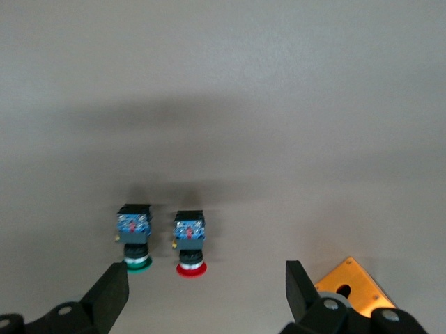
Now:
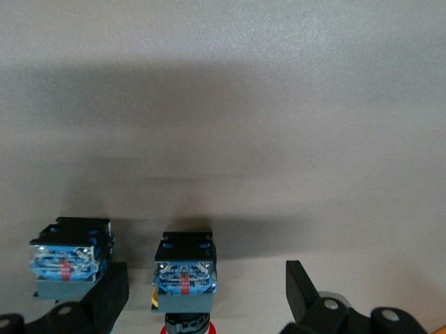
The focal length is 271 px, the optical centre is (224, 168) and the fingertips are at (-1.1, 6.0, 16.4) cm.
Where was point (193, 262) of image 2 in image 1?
[192, 221]
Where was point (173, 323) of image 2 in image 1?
[183, 255]
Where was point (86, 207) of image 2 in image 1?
[139, 198]
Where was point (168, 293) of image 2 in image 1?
[180, 238]
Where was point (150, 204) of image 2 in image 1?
[171, 196]
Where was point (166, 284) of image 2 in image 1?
[180, 233]
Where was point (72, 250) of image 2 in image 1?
[136, 216]
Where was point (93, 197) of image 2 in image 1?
[141, 193]
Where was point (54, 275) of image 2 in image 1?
[126, 229]
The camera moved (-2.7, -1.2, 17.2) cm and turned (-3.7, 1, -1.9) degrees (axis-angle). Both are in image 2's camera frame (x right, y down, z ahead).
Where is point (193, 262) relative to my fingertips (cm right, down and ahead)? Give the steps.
Same point in image 1: (192, 221)
Lens distortion: small
Without the rotation = (192, 221) rotated by (3.7, -1, 1.9) degrees = (186, 202)
Shift in y = 202 - 262 = -60 px
Pixels from centre = 202 - 168 = 34 px
Depth = (focal length * move down - pixels from centre * move ahead) / shift = (271 * (-1.2) - 34 * 17.2) / (-60) = (-325.2 - 584.8) / (-60) = -910 / (-60) = 15.2 cm
Right of the camera = (x - centre x) * depth / focal length = (193 - 224) * 15.2 / 271 = -1.7 cm
Down from the camera = (y - centre y) * depth / focal length = (262 - 168) * 15.2 / 271 = 5.3 cm
Offset = (right, down, depth) - fingertips = (-1.7, 5.3, 15.2) - (-1.1, 6.0, 16.4) = (-0.6, -0.7, -1.2) cm
Would the fingertips close on that exact spot? yes
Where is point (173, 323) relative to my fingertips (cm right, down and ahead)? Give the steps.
Same point in image 1: (183, 255)
Lens distortion: small
Without the rotation = (183, 255) rotated by (3.7, -1, 1.9) degrees = (176, 235)
Shift in y = 235 - 323 = -88 px
Pixels from centre = 235 - 168 = 67 px
Depth = (focal length * move down - pixels from centre * move ahead) / shift = (271 * (-1.2) - 67 * 17.2) / (-88) = (-325.2 - 1152.4) / (-88) = -1477.6 / (-88) = 16.8 cm
Right of the camera: about -3.2 cm
Down from the camera: about 9.8 cm
Offset = (right, down, depth) - fingertips = (-3.2, 9.8, 16.8) - (-1.1, 6.0, 16.4) = (-2.1, 3.8, 0.4) cm
Would the fingertips close on that exact spot? no
